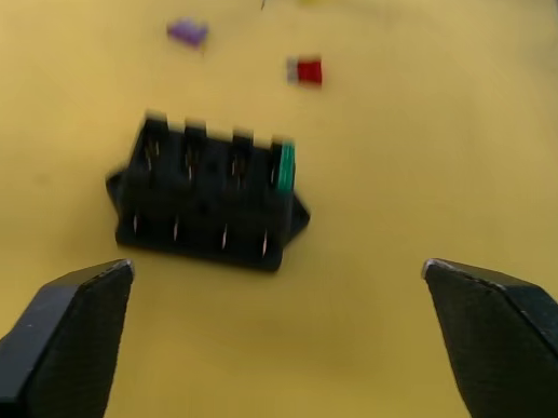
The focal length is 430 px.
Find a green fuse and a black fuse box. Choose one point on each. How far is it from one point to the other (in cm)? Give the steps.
Green fuse: pixel (285, 178), depth ~ 15.1 cm
Black fuse box: pixel (196, 194), depth ~ 15.1 cm
Difference across the image ~ 3.2 cm
Depth difference = 15.1 - 15.1 = 0.0 cm
Total distance = sqrt(difference across the image**2 + depth difference**2) = sqrt(3.2**2 + 0.0**2) = 3.2 cm
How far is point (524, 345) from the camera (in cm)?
6.6
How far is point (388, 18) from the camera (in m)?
0.264
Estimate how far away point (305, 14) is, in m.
0.256
